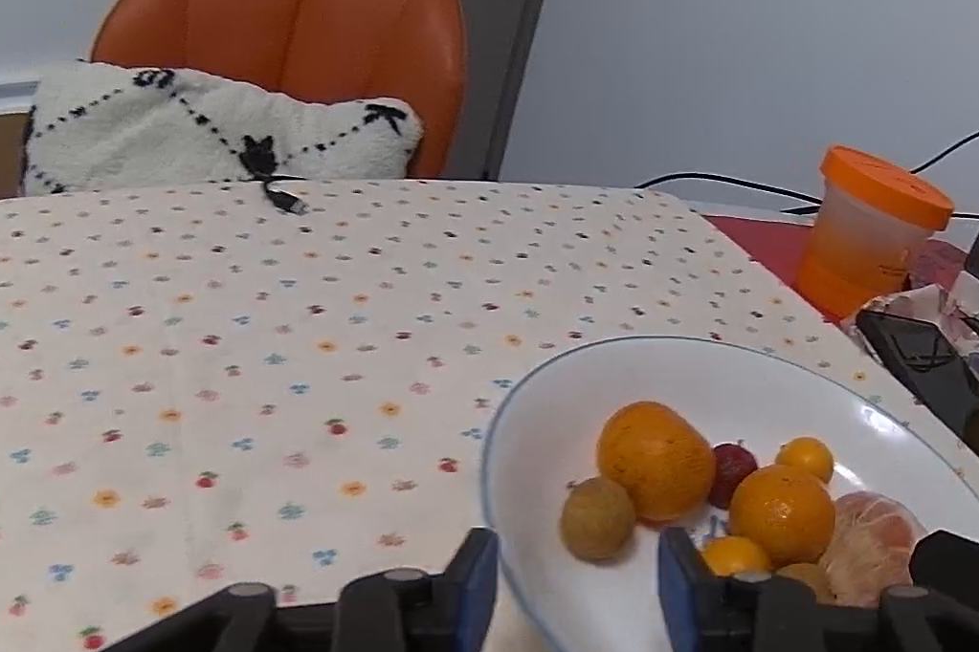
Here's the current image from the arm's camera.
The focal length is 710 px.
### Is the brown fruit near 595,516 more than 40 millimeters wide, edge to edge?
No.

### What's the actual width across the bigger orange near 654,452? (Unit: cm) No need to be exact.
4 centimeters.

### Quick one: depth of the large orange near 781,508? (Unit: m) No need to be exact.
0.23 meters.

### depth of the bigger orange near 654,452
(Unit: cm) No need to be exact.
23 centimeters.

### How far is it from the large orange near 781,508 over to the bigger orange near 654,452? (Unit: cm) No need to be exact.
5 centimeters.

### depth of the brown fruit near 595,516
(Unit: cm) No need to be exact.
22 centimeters.

